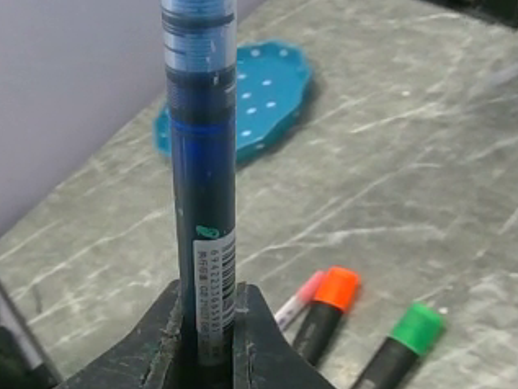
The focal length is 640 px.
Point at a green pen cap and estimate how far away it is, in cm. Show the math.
Pixel: (422, 324)
Opposite edges: (402, 317), (436, 340)
Apparent size = √((436 - 402)² + (340 - 317)²) = 41 px
Actual size ≈ 2.8 cm
Distance = focal length · actual size / apparent size = 640 · 2.8 / 41 = 43.7 cm
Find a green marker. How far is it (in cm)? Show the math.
Pixel: (396, 360)
Opposite edges: (381, 346), (413, 371)
Apparent size = √((413 - 381)² + (371 - 346)²) = 41 px
Actual size ≈ 2.7 cm
Distance = focal length · actual size / apparent size = 640 · 2.7 / 41 = 42.1 cm
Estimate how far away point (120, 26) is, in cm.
82.0
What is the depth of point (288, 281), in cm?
55.1
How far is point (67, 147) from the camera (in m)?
0.842
